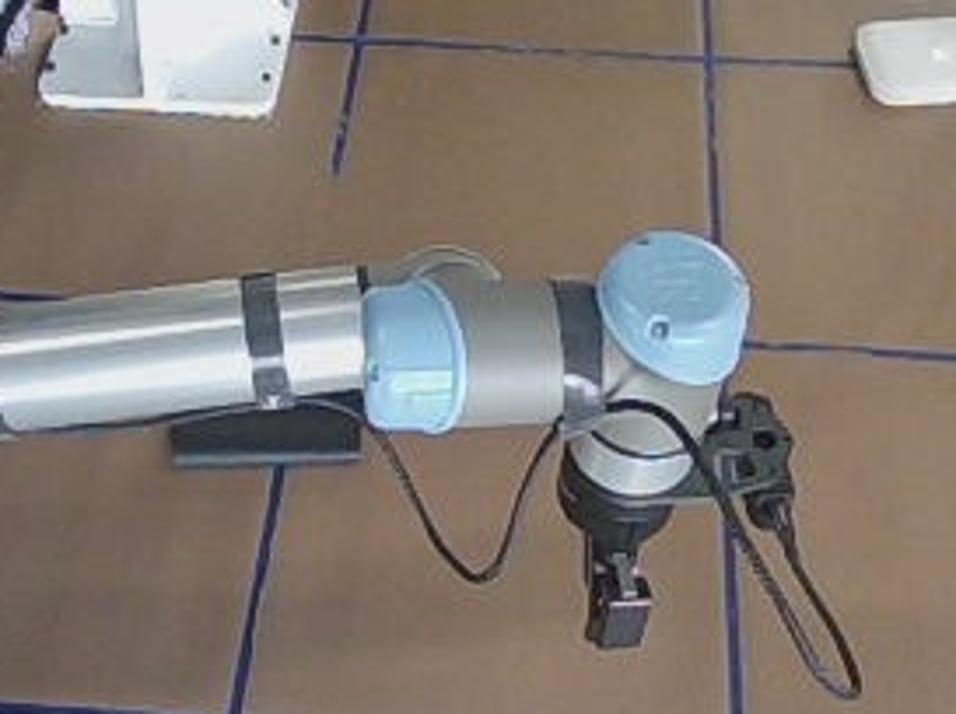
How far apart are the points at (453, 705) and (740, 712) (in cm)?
22.9
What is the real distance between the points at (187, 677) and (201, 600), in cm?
6.7
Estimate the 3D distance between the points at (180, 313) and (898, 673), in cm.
65.6
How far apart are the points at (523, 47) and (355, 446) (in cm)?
56.3
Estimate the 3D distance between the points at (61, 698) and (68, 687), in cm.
1.0
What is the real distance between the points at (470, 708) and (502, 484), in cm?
20.8
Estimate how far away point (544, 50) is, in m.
1.475
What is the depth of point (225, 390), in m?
0.757
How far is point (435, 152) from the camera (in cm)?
138.4
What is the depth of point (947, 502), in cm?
114.4
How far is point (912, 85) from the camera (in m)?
1.412
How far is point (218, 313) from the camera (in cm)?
74.6
